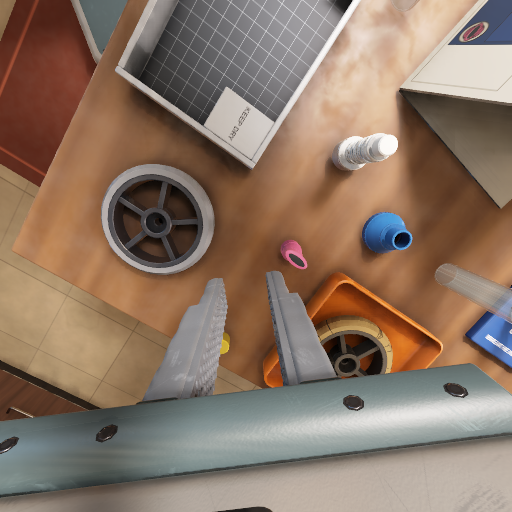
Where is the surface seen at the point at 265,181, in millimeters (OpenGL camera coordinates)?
(11, 86, -325)

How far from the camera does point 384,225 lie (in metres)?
0.316

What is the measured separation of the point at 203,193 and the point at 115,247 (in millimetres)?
116

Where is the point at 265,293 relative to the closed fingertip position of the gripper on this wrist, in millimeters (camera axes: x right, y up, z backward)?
(19, -23, -155)

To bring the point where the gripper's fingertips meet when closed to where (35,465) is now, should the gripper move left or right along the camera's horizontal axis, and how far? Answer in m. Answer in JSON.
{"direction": "left", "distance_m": 0.040}

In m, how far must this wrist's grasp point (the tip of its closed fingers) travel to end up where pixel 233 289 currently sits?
0.155

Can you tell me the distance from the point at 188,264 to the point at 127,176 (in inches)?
4.45

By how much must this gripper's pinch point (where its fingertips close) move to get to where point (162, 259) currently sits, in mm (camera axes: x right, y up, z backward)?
(-105, 21, -128)

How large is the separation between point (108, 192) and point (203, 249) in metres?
0.116

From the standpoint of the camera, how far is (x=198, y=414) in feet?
0.223

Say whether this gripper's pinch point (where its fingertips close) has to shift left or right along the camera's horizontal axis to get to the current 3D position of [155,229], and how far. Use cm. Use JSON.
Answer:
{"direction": "left", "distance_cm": 10.8}

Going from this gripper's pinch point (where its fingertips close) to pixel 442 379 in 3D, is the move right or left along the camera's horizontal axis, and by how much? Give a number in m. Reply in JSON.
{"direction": "right", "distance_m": 0.053}

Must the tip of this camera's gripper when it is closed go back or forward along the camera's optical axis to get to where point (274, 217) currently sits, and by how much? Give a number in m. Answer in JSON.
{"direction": "forward", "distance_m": 0.129}

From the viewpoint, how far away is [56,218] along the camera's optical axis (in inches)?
12.96

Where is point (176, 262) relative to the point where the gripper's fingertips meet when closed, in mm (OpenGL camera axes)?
(-84, 18, -114)

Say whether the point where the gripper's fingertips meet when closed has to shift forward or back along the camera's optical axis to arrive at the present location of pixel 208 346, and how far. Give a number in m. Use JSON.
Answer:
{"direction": "back", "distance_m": 0.084}

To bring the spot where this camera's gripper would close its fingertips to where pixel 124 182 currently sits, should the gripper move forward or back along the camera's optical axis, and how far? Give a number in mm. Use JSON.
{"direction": "forward", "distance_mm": 89}

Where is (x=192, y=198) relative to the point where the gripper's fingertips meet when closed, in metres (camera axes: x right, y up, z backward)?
(-0.061, 0.087, -0.095)

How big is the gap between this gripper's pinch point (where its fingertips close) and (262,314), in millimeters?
172

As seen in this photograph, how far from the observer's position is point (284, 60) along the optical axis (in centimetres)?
28.8
